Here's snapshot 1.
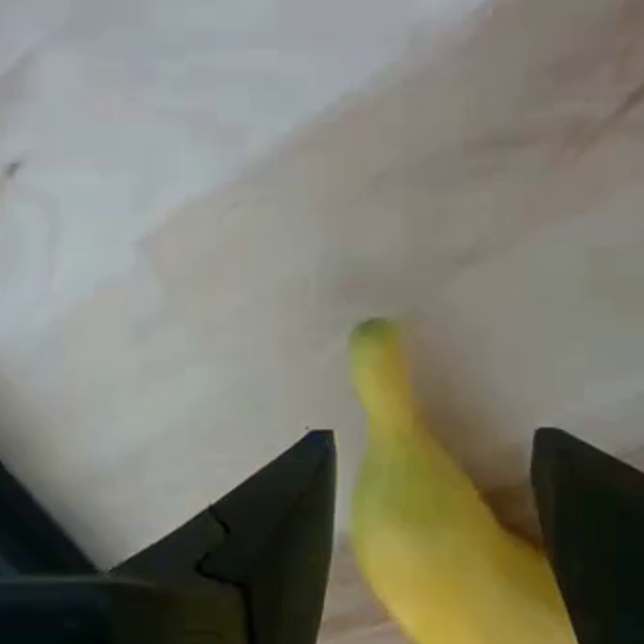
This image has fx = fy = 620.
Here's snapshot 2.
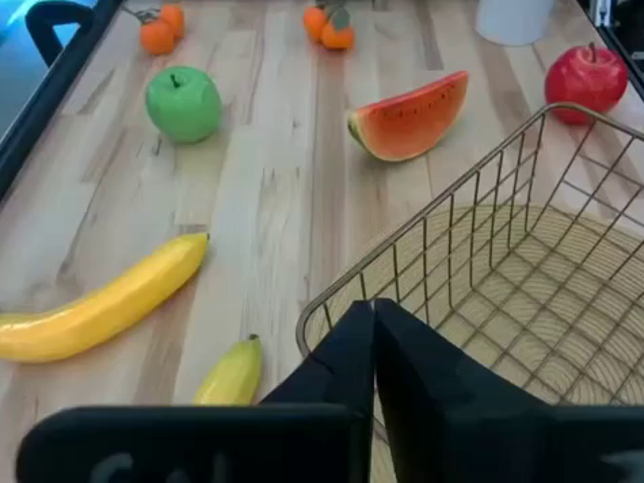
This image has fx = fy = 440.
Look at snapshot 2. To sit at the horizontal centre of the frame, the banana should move right.
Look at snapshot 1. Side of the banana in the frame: right.
